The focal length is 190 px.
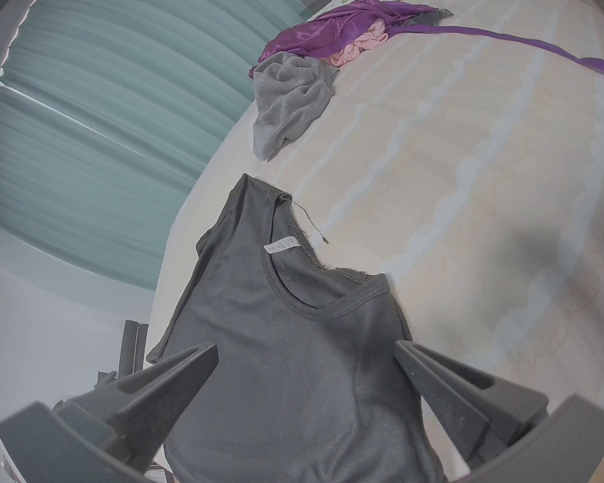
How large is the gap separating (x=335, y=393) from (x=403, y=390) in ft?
0.154

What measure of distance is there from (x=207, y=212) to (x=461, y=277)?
1.950 feet

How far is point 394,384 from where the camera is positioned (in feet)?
0.291

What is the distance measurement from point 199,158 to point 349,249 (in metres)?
1.637

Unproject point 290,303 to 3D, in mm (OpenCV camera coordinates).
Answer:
(-10, 56, 171)

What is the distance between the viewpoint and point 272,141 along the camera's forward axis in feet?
0.988

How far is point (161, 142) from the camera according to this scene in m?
1.183

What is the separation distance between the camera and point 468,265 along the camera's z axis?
0.091 metres

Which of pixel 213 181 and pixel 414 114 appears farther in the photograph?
pixel 213 181

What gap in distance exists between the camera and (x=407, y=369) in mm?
74

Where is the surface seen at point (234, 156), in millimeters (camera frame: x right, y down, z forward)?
(-223, -285, 596)

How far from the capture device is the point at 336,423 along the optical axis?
0.097 m

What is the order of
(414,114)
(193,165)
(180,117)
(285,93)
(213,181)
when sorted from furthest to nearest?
(193,165)
(180,117)
(213,181)
(285,93)
(414,114)

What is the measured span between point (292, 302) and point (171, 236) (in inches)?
49.28

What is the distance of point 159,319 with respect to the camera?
584 millimetres

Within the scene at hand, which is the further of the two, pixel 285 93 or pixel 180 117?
pixel 180 117

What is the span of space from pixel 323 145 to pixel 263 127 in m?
0.145

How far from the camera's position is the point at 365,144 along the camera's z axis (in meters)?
0.186

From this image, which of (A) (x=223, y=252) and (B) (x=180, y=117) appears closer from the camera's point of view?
(A) (x=223, y=252)

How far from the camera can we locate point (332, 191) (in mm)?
193

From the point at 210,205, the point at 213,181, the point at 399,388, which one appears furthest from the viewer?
the point at 213,181

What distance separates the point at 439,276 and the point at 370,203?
81mm

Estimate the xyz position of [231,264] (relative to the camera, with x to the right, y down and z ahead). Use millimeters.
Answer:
(-107, 35, 280)
